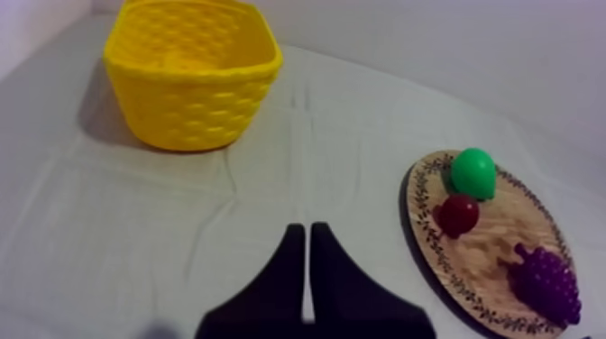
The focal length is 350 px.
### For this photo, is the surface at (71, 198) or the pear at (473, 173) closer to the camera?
The surface at (71, 198).

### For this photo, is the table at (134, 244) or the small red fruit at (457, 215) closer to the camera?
The table.

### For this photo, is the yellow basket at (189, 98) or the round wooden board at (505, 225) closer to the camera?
The yellow basket.

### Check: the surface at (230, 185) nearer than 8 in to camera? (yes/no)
No.

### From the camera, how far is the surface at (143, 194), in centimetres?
33.6 cm.

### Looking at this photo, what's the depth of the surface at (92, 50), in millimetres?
491 mm.

